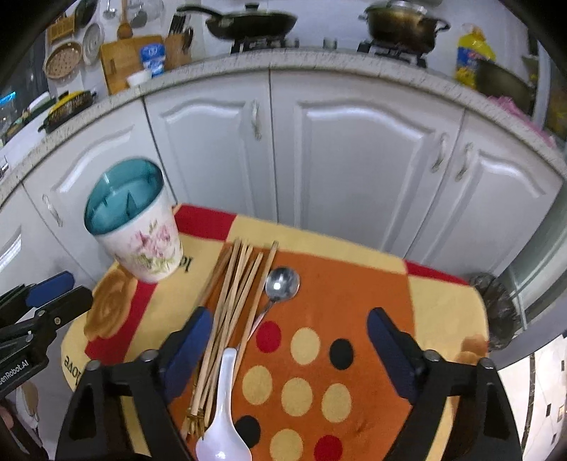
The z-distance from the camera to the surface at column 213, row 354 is 20.1 cm.
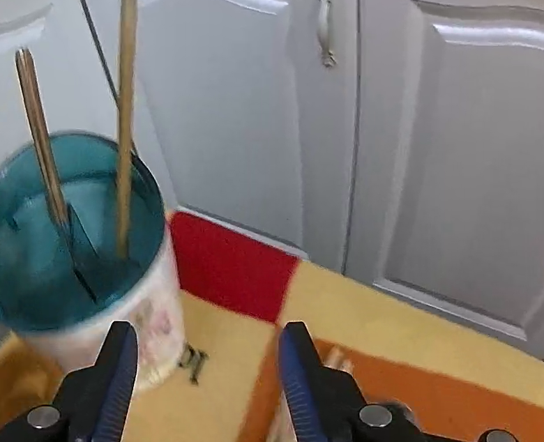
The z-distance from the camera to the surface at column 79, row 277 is 25.5 cm.
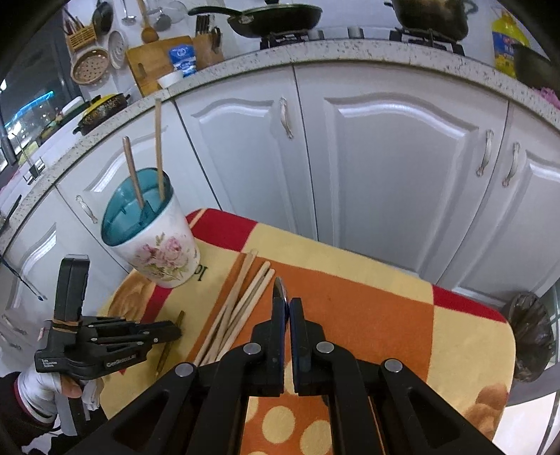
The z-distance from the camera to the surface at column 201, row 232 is 36.0 cm.
